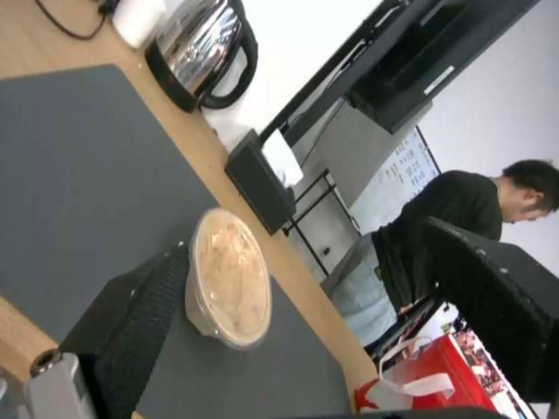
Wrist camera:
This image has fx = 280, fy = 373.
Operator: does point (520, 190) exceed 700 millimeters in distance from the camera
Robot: yes
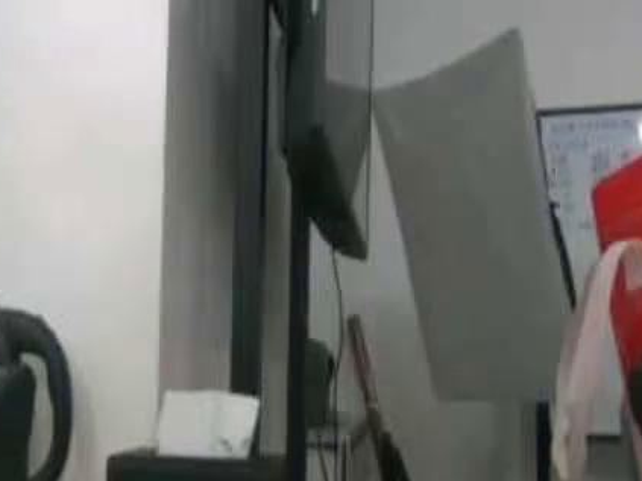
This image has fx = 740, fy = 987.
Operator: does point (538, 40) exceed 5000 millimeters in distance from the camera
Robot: no
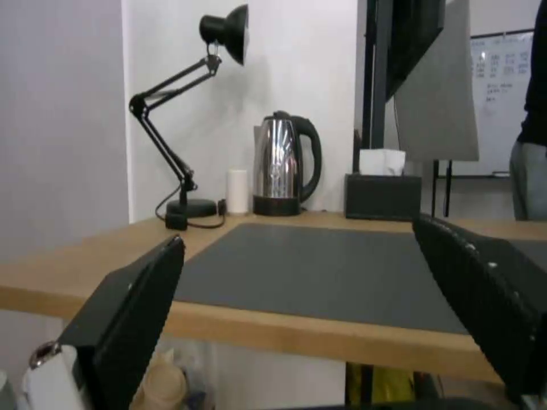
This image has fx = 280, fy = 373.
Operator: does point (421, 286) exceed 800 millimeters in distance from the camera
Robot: no
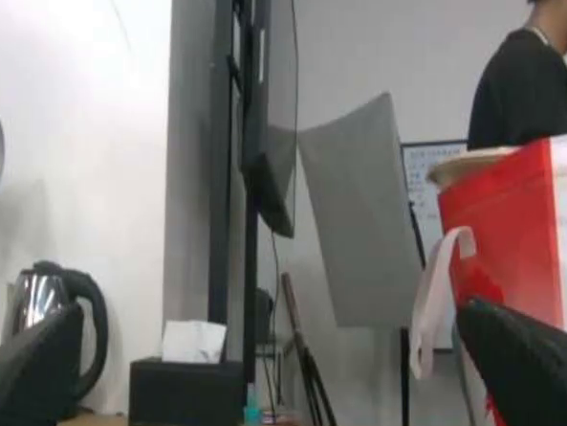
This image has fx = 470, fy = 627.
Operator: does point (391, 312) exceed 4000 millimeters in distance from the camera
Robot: no
